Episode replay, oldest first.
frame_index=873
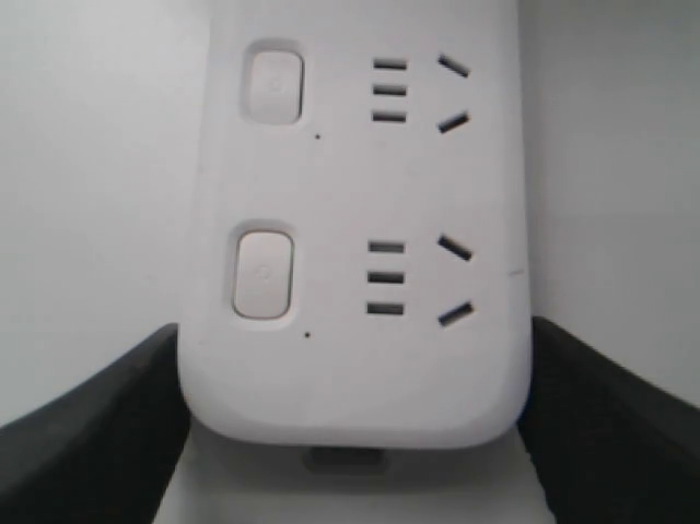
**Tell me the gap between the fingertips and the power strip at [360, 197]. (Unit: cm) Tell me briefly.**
roughly 4.2 cm

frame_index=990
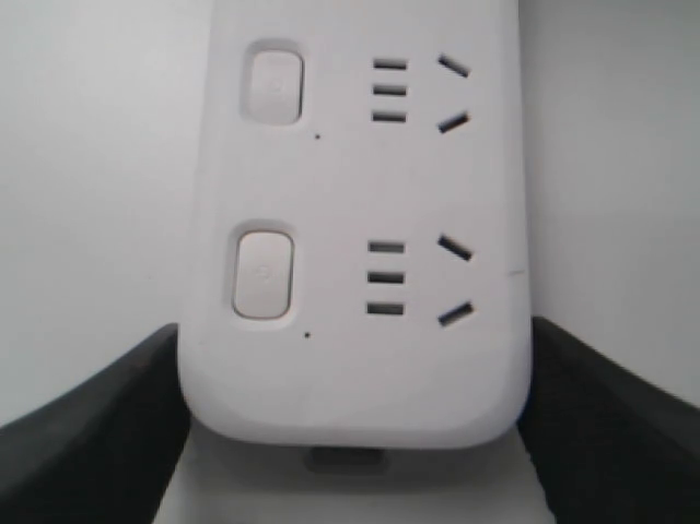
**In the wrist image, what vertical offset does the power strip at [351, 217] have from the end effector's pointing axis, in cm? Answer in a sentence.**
The power strip at [351, 217] is 3.8 cm up.

